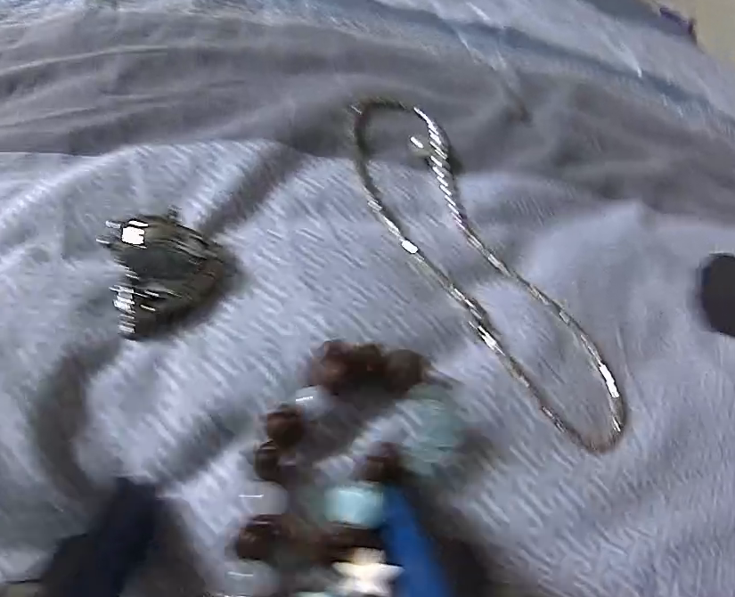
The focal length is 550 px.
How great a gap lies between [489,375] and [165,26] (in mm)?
248

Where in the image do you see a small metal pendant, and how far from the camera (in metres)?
(165, 270), 0.140 metres

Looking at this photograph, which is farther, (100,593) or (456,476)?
(456,476)

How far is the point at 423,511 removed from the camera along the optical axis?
0.362 feet

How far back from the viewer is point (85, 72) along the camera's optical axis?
0.685 ft

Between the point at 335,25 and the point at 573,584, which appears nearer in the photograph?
the point at 573,584

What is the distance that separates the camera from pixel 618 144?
11.73 inches

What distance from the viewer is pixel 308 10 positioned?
33.3cm

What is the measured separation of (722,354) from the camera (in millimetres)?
190

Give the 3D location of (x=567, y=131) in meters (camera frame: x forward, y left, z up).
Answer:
(0.285, -0.115, 0.094)

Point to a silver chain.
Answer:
(432, 265)

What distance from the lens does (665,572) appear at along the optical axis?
0.387 ft

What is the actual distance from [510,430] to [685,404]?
0.080m

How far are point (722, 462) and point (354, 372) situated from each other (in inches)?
5.17

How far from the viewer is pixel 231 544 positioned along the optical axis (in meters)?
0.097

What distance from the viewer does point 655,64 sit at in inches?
21.47

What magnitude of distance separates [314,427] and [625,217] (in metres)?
0.189

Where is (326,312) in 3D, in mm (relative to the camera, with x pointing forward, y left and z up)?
(146, 11, -4)

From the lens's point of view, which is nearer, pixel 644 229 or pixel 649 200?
pixel 644 229
